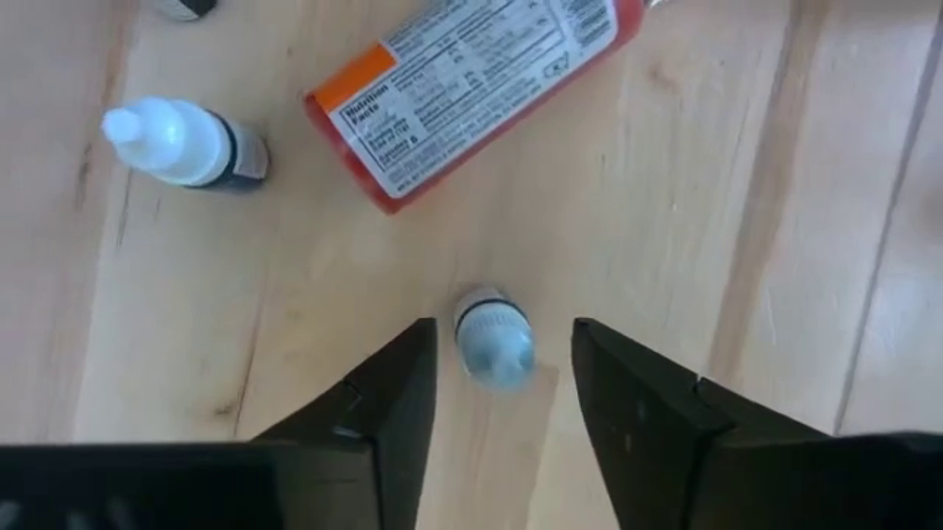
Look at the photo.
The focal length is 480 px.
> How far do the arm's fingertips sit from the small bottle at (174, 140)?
8.1 centimetres
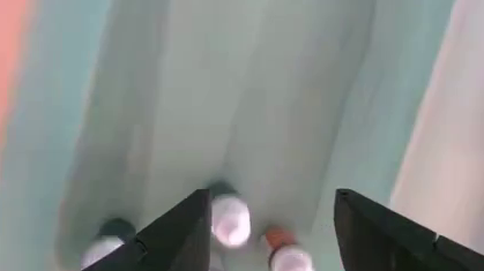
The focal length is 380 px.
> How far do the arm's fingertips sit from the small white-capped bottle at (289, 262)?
7.1 centimetres
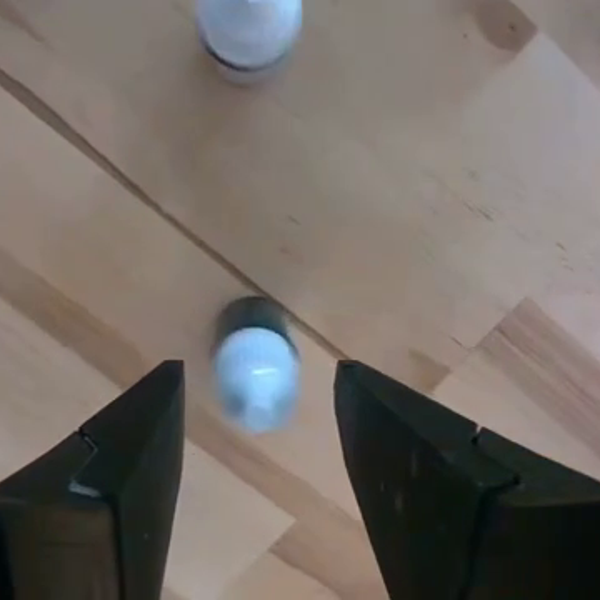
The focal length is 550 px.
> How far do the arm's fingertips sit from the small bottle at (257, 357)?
0.8 centimetres
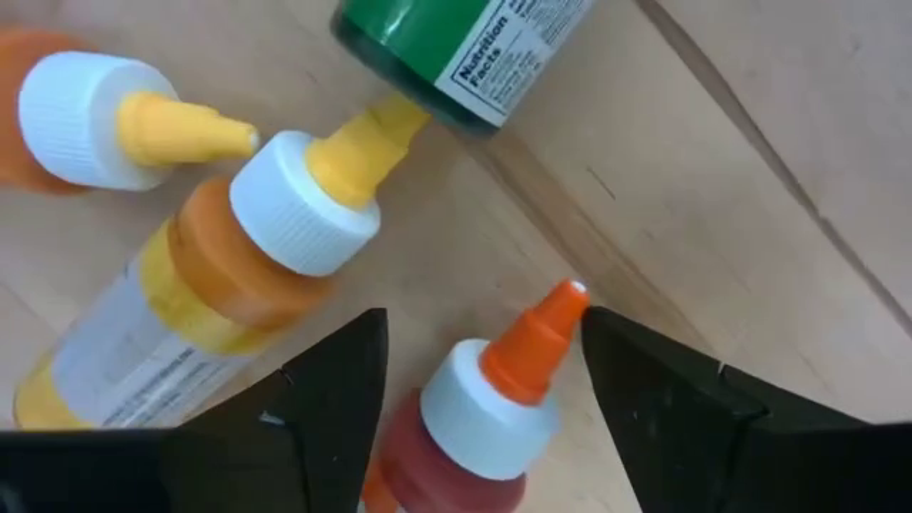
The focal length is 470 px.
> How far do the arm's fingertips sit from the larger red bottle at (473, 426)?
2.4 centimetres
